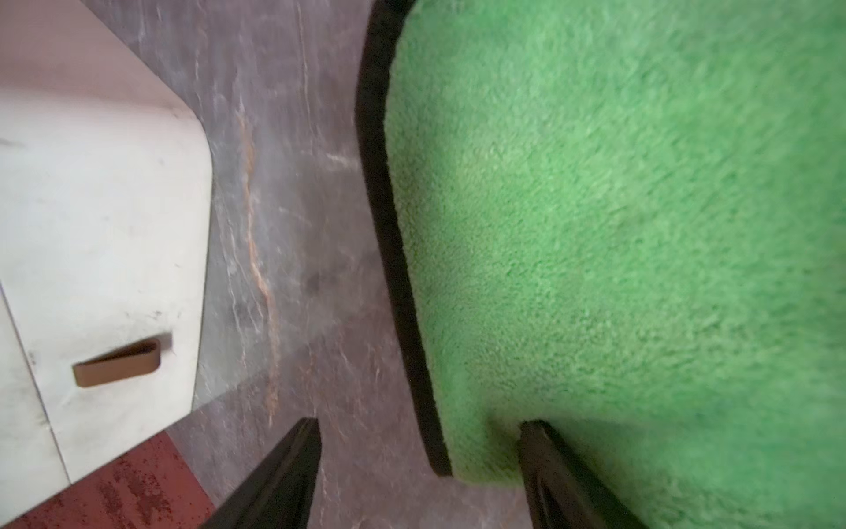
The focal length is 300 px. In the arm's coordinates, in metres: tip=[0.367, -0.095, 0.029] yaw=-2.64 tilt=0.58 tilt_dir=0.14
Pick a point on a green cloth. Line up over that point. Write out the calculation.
Green cloth: at (615, 142)
Spot straight below the gripper: (442, 399)
Error right in the picture ≈ 0.042 m
Error up in the picture ≈ 0.080 m
Picture right, in the arm's axes = (cos(yaw), sin(yaw)) = (cos(-2.64), sin(-2.64)) = (-0.877, -0.481)
Picture up, in the arm's axes = (-sin(yaw), cos(yaw)) = (0.481, -0.877)
Move = error right · picture right + error up · picture up = 0.042 · (-0.877, -0.481) + 0.080 · (0.481, -0.877) = (0.002, -0.090) m
New position = tip + move = (0.367, -0.095) + (0.002, -0.090) = (0.369, -0.185) m
Length of the move = √(0.002² + (-0.090)²) = 0.090 m
Lined up to begin with (within 0.02 m)? 0.090 ≥ 0.02, so no
